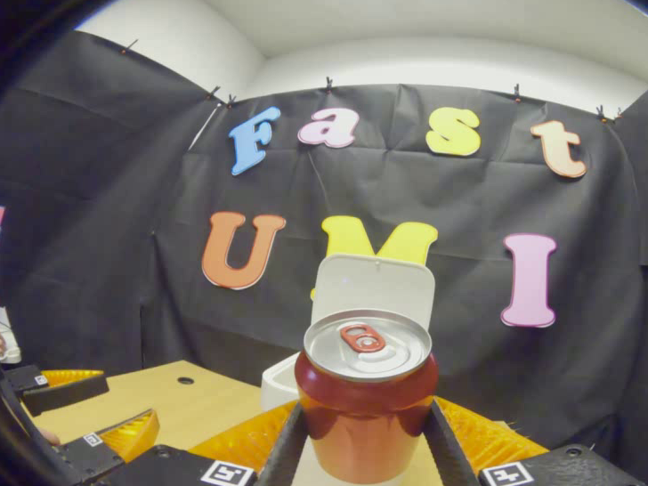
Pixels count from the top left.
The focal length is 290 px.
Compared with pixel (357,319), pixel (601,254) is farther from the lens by 42.5 centimetres.
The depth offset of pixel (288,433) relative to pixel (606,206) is -46.8 centimetres.
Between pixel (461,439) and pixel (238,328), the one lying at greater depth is pixel (238,328).
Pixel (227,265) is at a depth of 94.1 centimetres.
